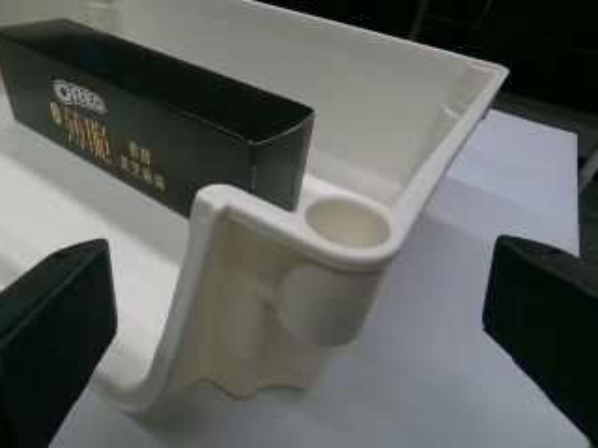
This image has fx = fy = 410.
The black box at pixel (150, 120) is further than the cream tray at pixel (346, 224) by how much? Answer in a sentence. From the viewpoint, the black box at pixel (150, 120) is farther than the cream tray at pixel (346, 224) by approximately 90 mm.
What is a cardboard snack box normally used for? It is used to package and protect snacks until they are eaten.
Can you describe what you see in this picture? A dark Oreo box with gold Chinese lettering sits in a cream plastic tray on a white surface, with two black gripper fingers at the lower edges of the view.
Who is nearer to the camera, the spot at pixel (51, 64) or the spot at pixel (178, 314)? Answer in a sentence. Between the spot at pixel (51, 64) and the spot at pixel (178, 314), the one closer to the camera is the spot at pixel (178, 314).
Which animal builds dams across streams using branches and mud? Beavers build dams from branches and mud.
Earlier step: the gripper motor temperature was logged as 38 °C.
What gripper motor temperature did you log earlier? The gripper motor temperature was 38 °C.
